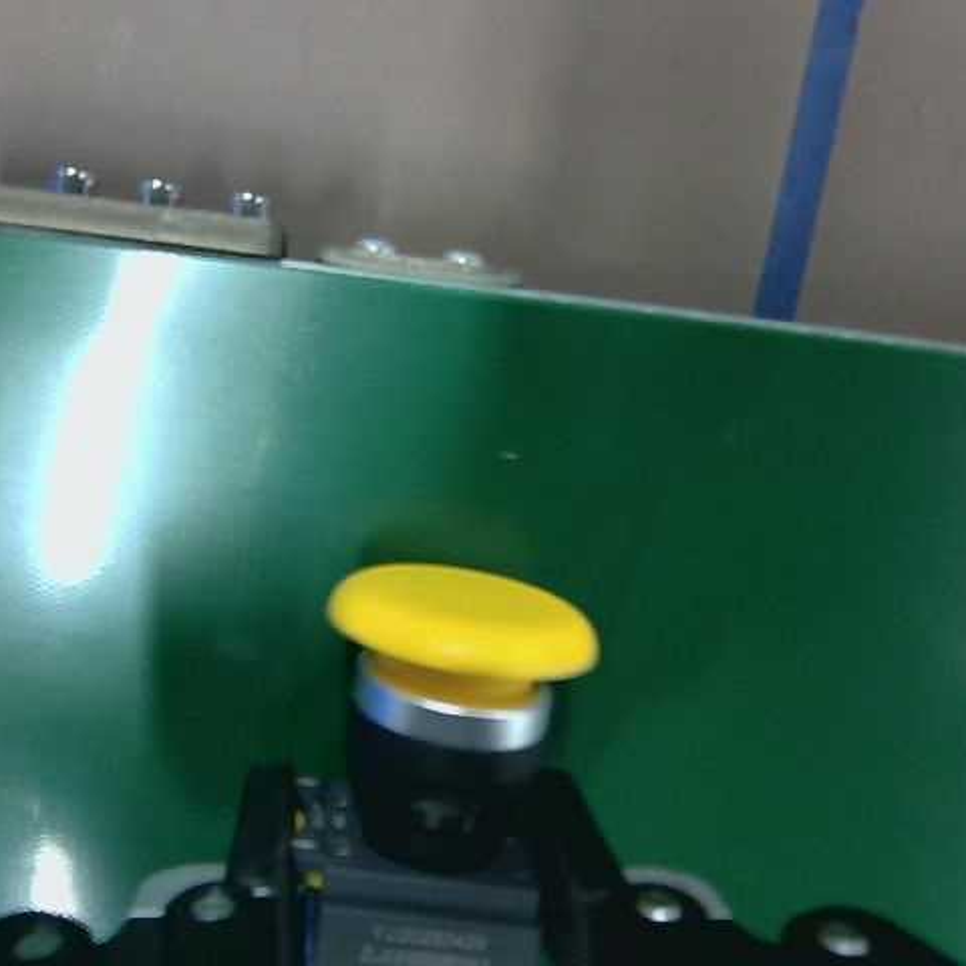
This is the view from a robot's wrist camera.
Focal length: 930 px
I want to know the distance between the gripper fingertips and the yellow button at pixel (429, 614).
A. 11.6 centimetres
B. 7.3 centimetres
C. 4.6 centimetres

C

